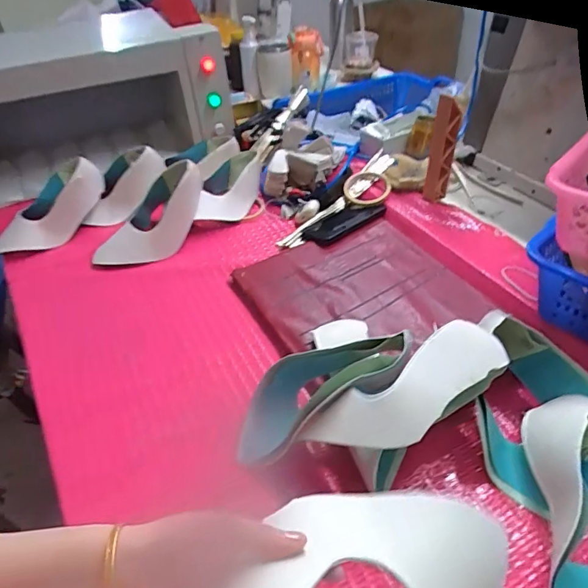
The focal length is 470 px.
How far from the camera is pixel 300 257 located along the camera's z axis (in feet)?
2.699

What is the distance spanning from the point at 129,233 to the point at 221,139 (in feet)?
1.124

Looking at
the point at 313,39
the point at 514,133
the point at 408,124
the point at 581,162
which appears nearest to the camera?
the point at 581,162

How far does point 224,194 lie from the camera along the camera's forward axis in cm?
96.5

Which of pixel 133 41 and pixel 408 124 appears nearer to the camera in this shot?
pixel 133 41

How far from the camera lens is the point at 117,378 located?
67.6cm

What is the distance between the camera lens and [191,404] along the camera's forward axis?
0.633 meters

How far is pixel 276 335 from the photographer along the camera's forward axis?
2.316ft

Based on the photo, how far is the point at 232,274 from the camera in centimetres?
81.4

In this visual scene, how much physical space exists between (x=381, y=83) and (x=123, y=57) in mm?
847

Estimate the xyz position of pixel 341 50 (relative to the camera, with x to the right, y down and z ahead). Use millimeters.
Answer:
(148, -750, 1437)

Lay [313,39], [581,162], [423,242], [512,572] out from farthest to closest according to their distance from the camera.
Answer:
[313,39]
[423,242]
[581,162]
[512,572]

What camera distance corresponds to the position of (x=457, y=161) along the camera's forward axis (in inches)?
39.70

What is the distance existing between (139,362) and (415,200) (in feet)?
1.913

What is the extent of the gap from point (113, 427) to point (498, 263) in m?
0.639

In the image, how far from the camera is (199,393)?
642 millimetres

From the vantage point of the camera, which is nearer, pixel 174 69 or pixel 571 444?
pixel 571 444

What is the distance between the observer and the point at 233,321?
29.19 inches

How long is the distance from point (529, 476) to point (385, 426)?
0.191m

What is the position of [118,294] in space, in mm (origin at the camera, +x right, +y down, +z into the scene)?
(-319, 2, 847)

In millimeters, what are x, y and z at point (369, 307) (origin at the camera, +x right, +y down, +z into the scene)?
(117, 21, 723)

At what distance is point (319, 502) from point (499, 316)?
1.219ft
